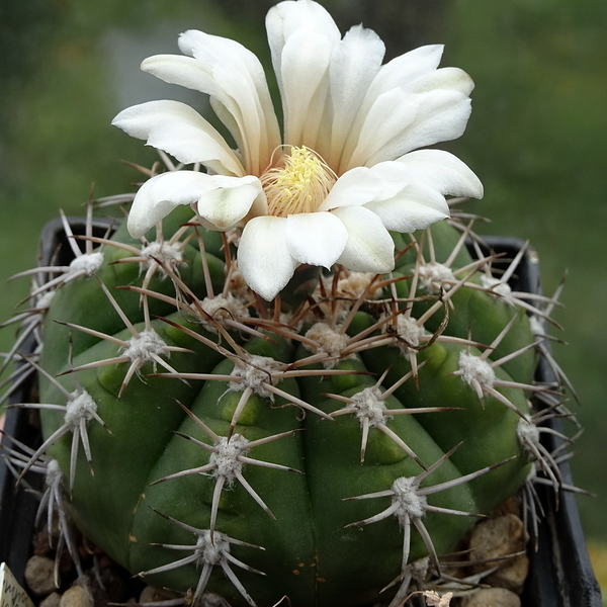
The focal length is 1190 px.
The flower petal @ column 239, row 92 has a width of 0.7 centimeters.
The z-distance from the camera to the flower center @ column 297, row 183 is 16.5 centimeters.
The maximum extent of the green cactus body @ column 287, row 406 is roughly 6.6 centimeters.
